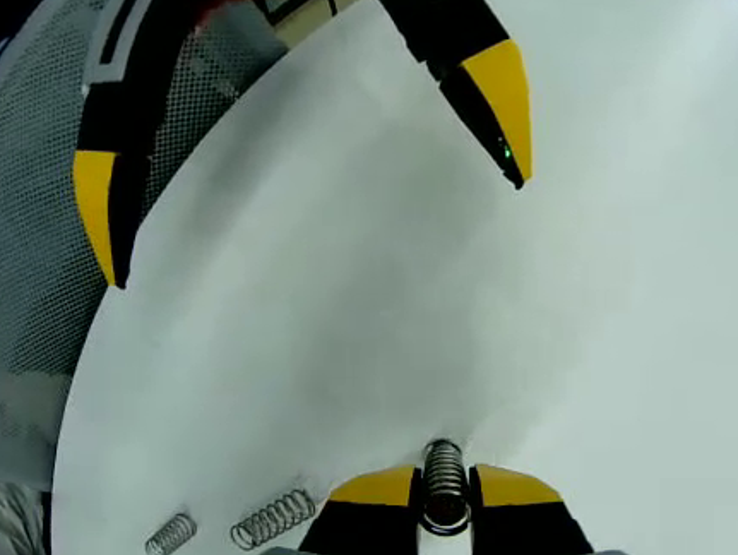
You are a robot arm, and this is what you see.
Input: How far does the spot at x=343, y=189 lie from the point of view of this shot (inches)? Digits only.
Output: 6.9
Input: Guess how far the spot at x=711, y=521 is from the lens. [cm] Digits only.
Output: 10.1
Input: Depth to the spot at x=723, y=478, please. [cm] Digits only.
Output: 10.6
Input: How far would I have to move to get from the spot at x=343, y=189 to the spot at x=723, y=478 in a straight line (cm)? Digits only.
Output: 27.5
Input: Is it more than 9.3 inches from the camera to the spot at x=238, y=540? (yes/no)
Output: No.
